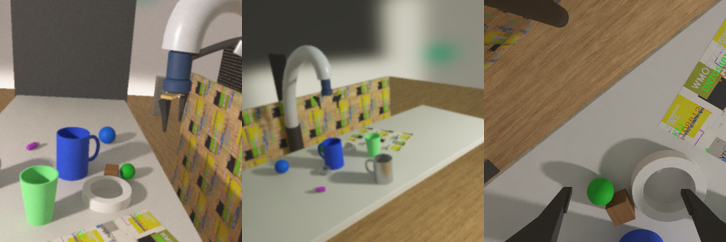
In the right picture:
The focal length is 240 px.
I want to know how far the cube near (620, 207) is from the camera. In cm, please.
34.9 cm
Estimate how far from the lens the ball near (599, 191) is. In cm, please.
33.8 cm
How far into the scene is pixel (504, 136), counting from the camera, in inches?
51.0 in
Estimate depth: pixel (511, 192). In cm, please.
38.9 cm
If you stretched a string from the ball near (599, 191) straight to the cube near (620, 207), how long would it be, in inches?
1.6 in
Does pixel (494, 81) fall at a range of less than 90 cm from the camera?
no
